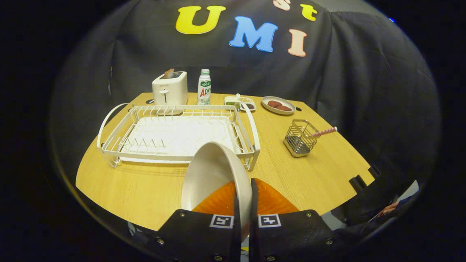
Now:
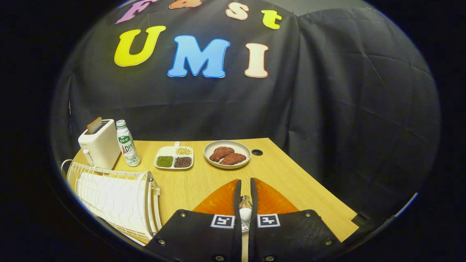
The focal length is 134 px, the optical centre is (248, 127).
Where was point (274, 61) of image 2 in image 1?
[311, 45]
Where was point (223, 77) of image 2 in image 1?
[271, 51]
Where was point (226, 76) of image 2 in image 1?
[273, 51]
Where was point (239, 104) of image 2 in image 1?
[282, 75]
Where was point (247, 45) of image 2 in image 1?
[290, 30]
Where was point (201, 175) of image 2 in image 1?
[263, 115]
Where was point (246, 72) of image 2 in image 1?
[289, 50]
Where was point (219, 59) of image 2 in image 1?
[269, 38]
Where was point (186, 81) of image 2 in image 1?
[243, 51]
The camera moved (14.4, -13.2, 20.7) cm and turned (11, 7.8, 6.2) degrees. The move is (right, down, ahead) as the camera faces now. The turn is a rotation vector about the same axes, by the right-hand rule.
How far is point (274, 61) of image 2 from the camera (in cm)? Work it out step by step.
Match in image 1: (311, 45)
Lens distortion: too large to triangulate
Depth ≈ 83.9 cm
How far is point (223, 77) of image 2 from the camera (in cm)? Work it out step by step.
Match in image 1: (271, 51)
Lens distortion: too large to triangulate
Depth ≈ 73.7 cm
